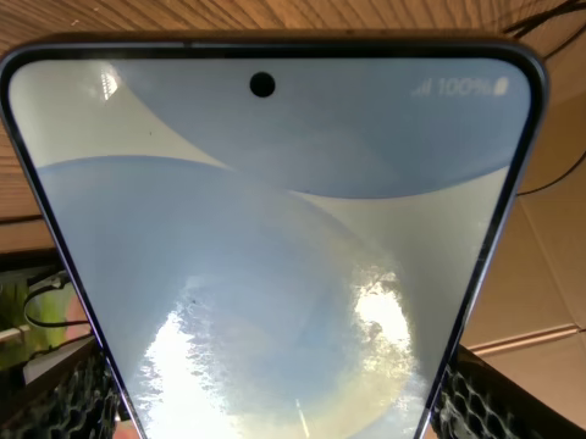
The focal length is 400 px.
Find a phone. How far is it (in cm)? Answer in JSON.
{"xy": [274, 177], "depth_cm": 6.5}
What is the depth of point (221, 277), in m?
0.077
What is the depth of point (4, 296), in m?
1.414
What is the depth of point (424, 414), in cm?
9.8
